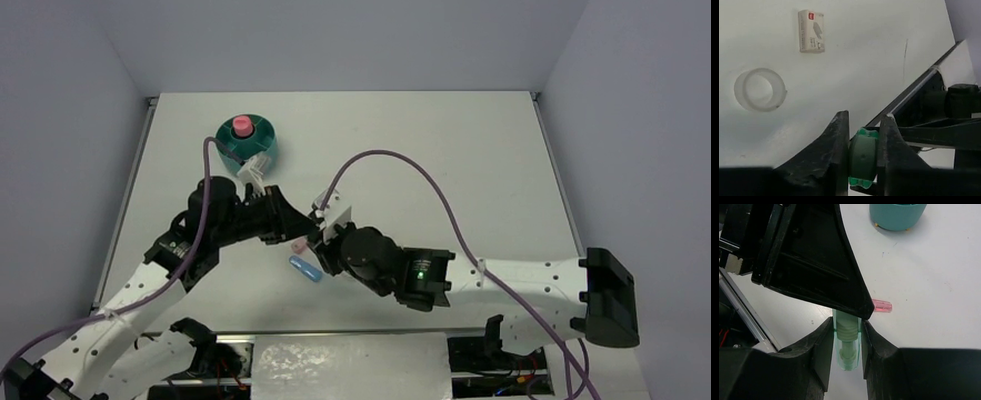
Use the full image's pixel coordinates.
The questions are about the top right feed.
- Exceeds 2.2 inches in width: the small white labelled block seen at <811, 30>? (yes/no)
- no
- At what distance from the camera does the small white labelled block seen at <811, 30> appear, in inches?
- ~14.8 inches
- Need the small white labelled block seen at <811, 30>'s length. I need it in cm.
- ~5.5 centimetres
